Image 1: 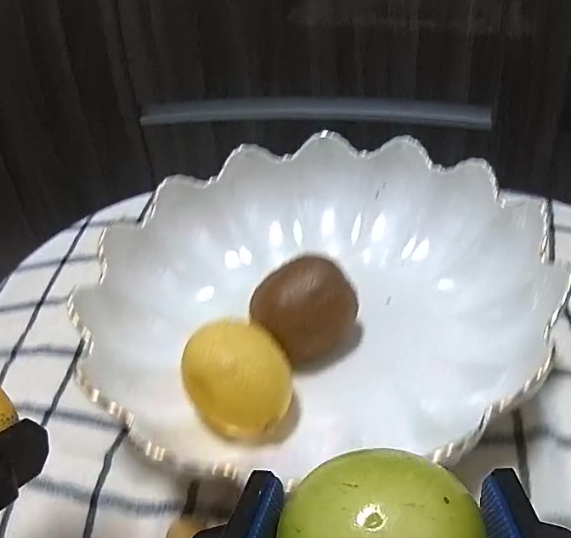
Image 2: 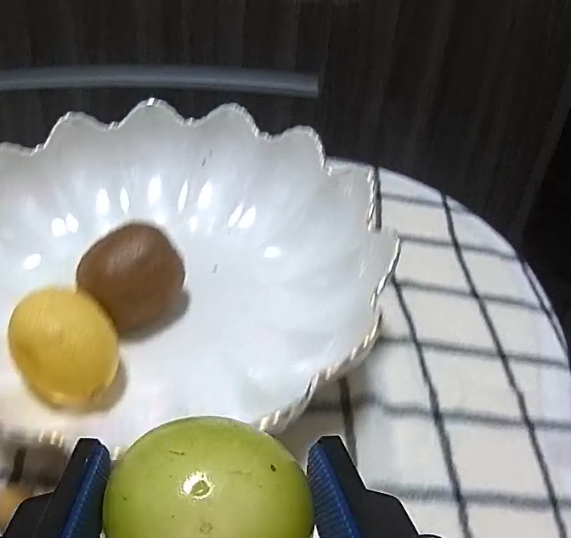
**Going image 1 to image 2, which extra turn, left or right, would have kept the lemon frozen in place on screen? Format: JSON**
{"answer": "left"}

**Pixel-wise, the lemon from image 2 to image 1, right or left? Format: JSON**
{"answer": "right"}

